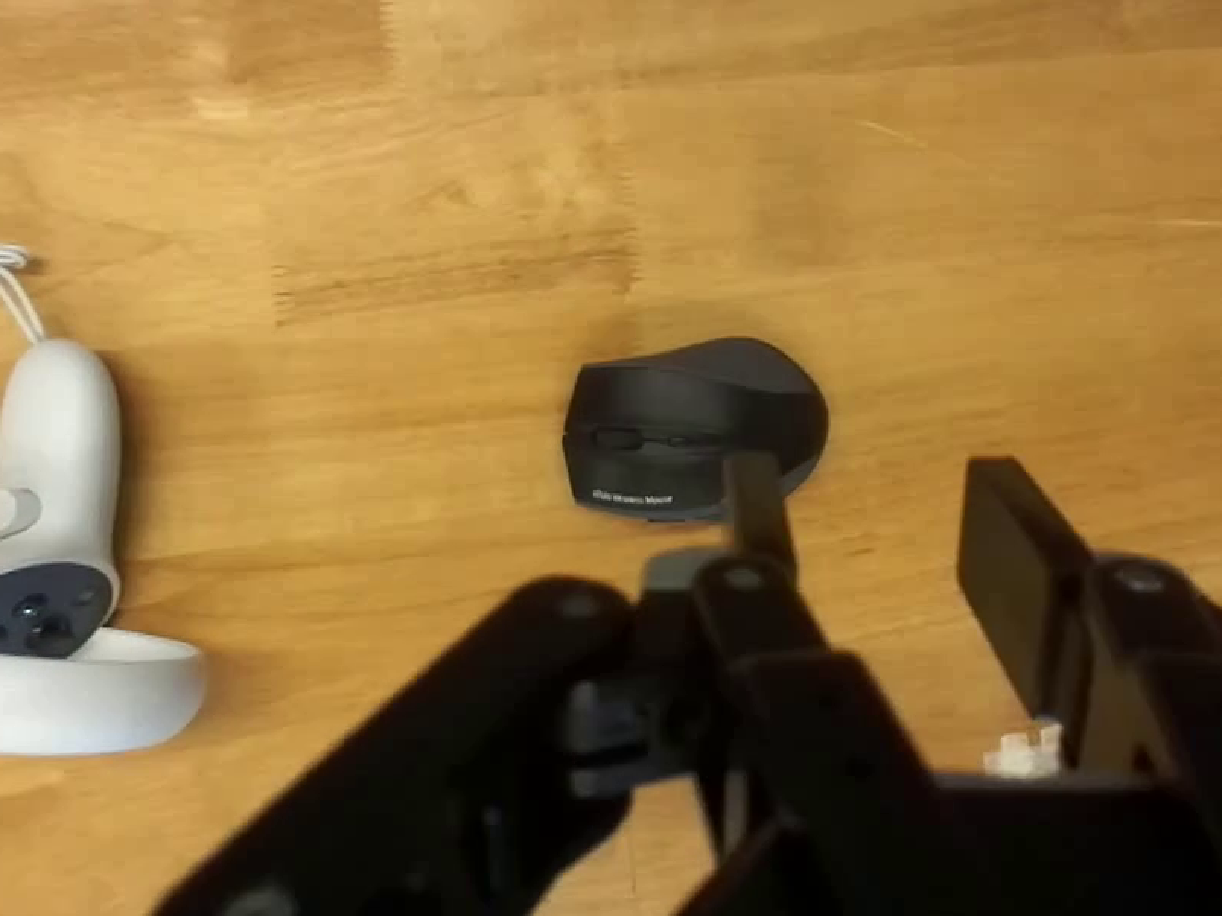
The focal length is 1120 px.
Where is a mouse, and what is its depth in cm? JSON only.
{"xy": [685, 422], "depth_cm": 40.3}
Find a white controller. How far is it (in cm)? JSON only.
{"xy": [61, 522], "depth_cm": 36.8}
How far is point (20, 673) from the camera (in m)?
0.320
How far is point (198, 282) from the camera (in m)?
0.401
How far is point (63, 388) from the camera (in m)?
0.373
